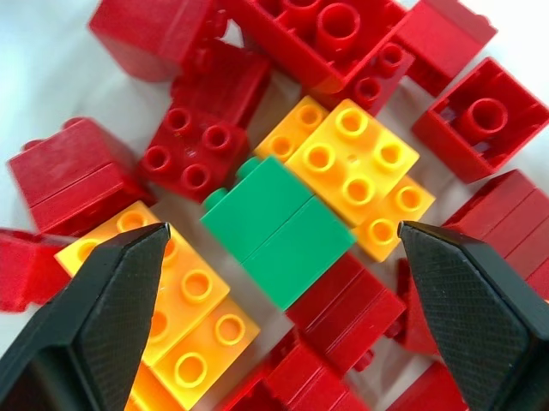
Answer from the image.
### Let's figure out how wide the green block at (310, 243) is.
0.018 m

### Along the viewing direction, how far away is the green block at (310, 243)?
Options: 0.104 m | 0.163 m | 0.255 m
0.104 m

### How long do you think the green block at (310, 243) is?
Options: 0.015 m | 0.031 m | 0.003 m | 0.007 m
0.031 m

